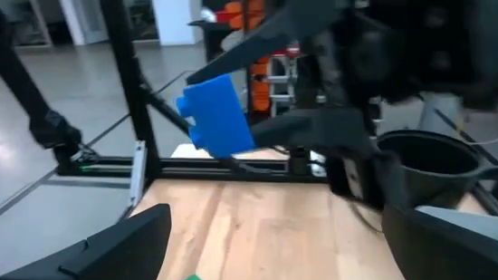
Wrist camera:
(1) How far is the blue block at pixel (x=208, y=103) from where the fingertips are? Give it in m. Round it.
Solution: 0.05 m
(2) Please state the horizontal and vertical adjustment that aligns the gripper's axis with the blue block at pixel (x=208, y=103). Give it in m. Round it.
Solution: left: 0.03 m; up: 0.04 m
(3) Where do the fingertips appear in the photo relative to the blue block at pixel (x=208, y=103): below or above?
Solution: below
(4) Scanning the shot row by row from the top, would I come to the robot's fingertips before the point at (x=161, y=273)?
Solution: yes
